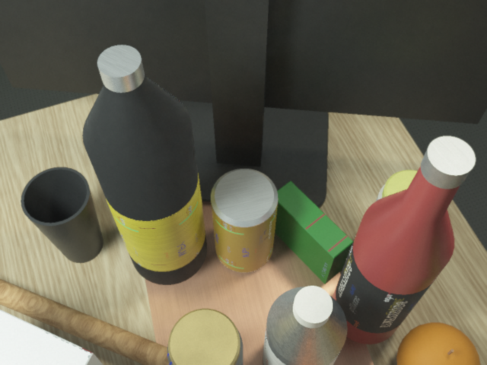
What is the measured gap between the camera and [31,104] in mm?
1554

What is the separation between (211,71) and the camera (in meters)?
0.569

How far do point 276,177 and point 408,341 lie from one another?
0.248 meters

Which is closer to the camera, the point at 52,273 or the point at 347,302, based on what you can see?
the point at 347,302

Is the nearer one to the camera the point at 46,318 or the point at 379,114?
the point at 46,318

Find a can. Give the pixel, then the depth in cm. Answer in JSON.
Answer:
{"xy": [244, 219], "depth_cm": 54.4}

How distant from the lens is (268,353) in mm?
515

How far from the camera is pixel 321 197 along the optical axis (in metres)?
0.686

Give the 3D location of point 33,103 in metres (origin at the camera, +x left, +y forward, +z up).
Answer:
(0.571, 1.557, 0.216)

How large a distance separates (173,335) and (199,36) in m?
0.287

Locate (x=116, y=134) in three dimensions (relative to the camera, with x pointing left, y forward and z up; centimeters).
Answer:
(9.4, 42.3, 3.5)

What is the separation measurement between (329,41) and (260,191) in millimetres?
160

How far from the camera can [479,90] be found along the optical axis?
0.591 m

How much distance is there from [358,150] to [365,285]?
10.91 inches

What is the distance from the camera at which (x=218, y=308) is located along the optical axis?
62.5 centimetres

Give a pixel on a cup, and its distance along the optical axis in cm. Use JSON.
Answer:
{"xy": [58, 204], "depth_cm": 62.6}

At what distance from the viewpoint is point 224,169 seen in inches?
27.81

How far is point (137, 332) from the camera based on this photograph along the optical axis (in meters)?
0.611

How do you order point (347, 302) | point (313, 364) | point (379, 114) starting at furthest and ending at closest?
point (379, 114) → point (347, 302) → point (313, 364)
